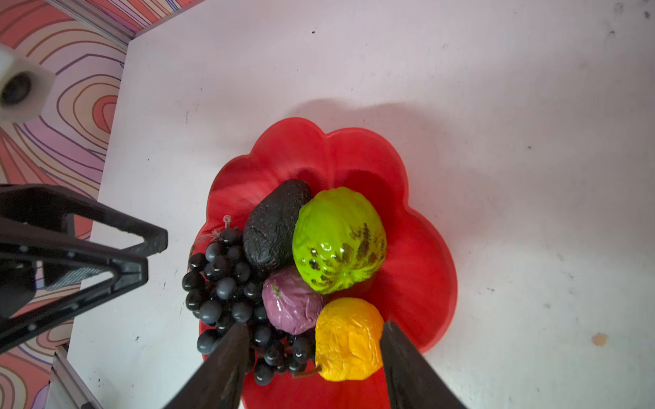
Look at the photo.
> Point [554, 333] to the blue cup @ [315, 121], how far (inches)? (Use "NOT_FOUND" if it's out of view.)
NOT_FOUND
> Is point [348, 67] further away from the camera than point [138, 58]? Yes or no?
no
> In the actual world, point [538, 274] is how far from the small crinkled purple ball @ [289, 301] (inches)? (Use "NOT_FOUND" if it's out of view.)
7.0 inches
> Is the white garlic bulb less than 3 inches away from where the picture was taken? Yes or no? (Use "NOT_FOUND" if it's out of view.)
NOT_FOUND
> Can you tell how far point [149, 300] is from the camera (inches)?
14.4 inches
